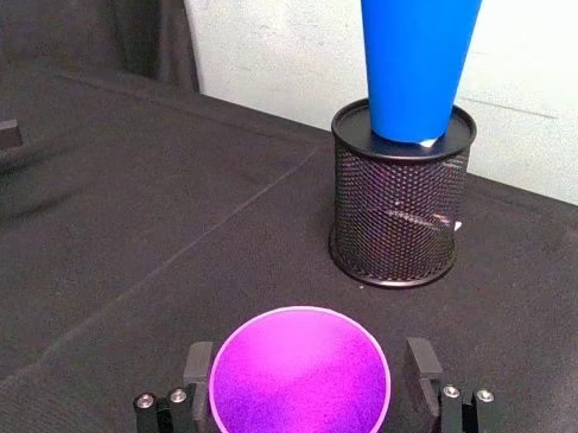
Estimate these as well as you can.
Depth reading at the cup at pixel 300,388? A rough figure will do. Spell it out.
Eighteen centimetres
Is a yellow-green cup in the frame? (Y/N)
N
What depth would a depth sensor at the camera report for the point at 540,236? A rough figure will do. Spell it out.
Thirty-four centimetres
